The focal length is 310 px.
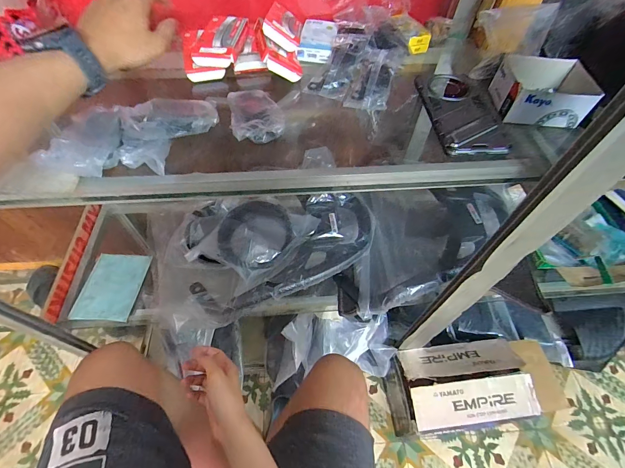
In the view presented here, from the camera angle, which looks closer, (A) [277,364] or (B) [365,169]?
(B) [365,169]

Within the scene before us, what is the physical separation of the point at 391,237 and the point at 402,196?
0.444 feet

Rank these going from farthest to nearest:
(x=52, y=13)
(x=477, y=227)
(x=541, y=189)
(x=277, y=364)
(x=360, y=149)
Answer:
1. (x=277, y=364)
2. (x=360, y=149)
3. (x=477, y=227)
4. (x=52, y=13)
5. (x=541, y=189)

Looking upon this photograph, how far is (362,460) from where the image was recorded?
457 mm

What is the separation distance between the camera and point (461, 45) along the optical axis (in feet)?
1.763

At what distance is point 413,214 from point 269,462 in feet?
1.843

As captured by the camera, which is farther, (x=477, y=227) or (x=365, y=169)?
(x=477, y=227)

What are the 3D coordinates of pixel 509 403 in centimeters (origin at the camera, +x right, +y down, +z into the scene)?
(47.7, 41.3, 75.0)

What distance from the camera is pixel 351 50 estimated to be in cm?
45.7

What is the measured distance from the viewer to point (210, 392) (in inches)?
16.91

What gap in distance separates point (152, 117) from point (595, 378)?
1366 mm

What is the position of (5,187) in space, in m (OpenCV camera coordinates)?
(-0.325, -0.049, 0.328)

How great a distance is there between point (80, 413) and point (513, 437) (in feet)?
3.443

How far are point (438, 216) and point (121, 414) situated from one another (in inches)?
27.78

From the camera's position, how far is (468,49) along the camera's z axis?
1.773 feet

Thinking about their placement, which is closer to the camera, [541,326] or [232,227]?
[232,227]

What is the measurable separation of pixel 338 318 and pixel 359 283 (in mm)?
272

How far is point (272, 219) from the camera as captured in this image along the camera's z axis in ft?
2.256

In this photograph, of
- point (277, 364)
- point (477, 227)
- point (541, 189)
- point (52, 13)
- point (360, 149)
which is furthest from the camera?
point (277, 364)

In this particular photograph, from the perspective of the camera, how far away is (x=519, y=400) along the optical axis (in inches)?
29.68

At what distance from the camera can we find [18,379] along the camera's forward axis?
3.145 ft

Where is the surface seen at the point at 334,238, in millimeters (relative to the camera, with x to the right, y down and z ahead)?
(45, 10, 625)

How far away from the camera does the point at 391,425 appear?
0.897m
